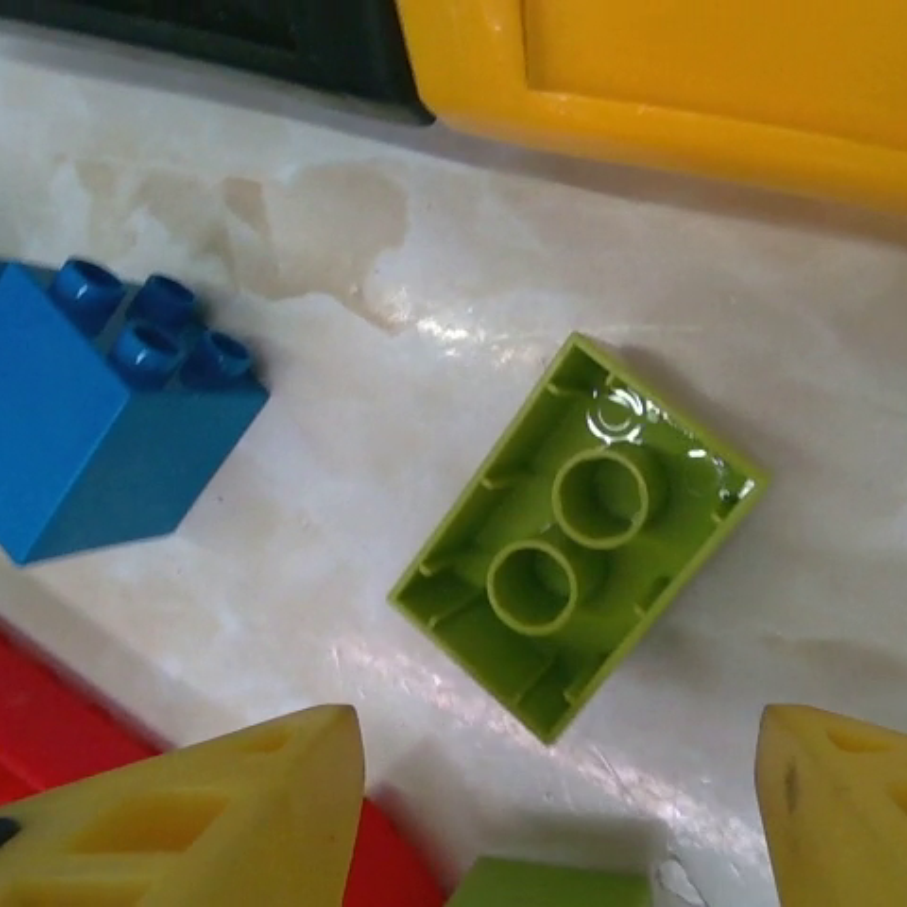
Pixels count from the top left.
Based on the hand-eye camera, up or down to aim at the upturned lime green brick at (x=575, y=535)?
Looks like up.

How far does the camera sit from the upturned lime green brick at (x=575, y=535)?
About 10.0 cm from the camera.

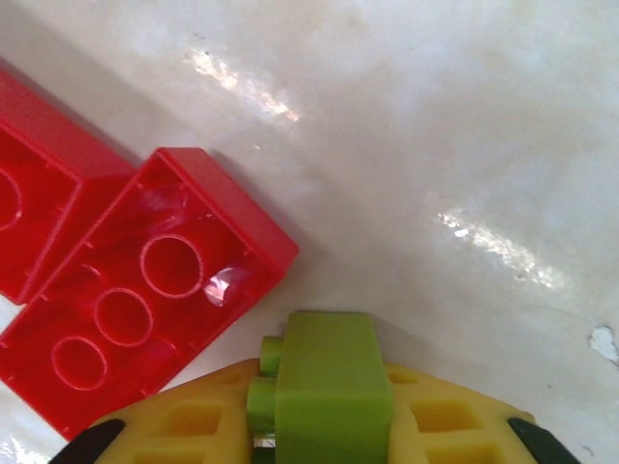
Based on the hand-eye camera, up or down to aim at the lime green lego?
Looks like up.

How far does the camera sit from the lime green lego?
About 6.7 cm from the camera.

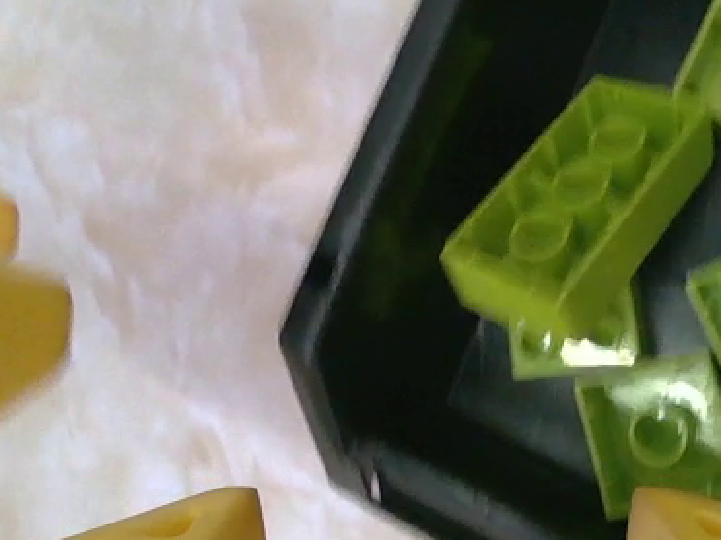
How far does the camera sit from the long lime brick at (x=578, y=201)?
About 17.3 cm from the camera.

